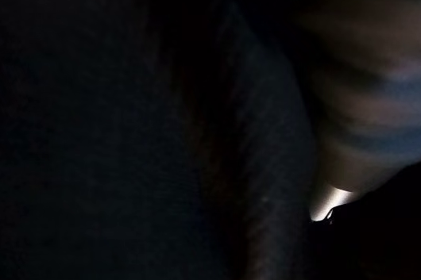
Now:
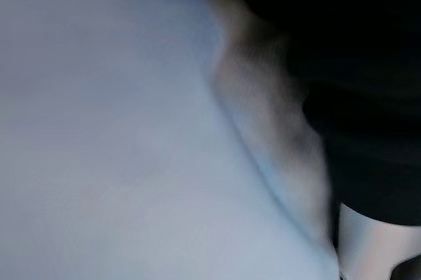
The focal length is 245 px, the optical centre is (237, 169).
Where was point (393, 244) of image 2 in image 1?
moved
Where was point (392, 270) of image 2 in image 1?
moved
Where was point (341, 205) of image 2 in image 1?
on the gripper
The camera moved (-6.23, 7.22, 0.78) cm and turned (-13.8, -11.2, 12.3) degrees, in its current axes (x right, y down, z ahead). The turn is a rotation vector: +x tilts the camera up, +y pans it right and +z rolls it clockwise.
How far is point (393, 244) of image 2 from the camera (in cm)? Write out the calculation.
Match in image 1: it moved, so can't triangulate
Depth ≈ 9.0 cm
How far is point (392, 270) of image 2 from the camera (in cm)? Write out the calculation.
Match in image 1: it moved, so can't triangulate
Depth ≈ 10.0 cm
